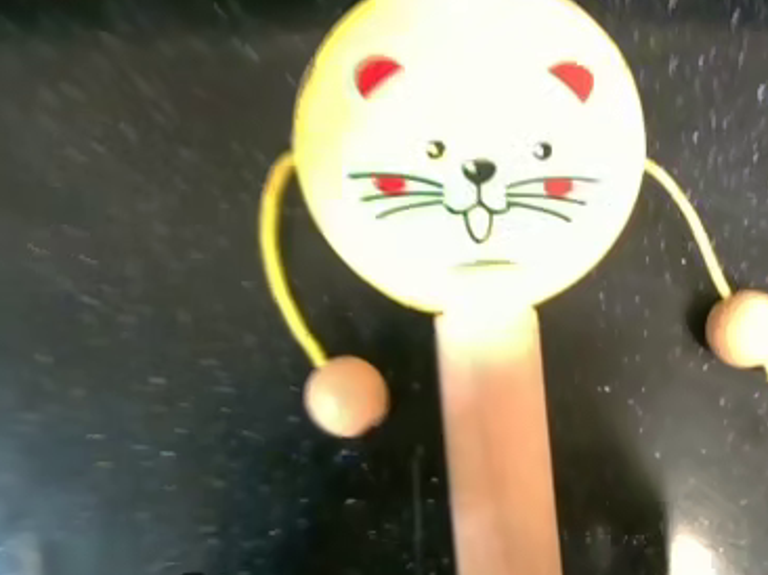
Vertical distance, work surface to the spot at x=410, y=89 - 2.5 cm
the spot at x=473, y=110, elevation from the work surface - 2.5 cm
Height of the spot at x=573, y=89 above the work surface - 2.5 cm
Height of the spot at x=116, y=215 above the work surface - 0.0 cm
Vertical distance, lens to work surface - 11.7 cm
